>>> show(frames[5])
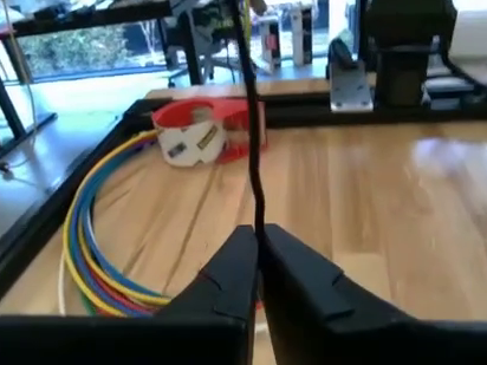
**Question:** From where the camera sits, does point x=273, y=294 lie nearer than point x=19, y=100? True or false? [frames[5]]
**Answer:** True

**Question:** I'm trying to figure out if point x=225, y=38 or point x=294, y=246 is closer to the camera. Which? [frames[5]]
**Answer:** Point x=294, y=246 is closest.

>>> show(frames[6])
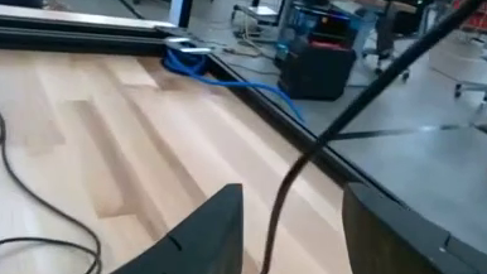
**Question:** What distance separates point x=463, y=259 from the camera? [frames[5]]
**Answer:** Depth: 30.0 centimeters.

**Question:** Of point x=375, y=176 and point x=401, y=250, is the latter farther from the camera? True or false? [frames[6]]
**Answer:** False

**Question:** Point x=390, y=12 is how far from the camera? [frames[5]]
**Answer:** I'd say 40.9 centimeters.

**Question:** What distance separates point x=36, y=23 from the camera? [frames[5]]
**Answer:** Looks like 169.8 centimeters.

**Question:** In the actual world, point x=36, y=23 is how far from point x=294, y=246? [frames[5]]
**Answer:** roughly 203.9 centimeters

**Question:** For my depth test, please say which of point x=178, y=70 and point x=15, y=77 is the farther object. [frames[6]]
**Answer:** Point x=178, y=70 is deeper.

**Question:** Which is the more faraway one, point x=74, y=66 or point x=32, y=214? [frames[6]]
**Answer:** point x=74, y=66

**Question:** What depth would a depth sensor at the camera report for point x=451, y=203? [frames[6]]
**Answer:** Roughly 214.7 centimeters.

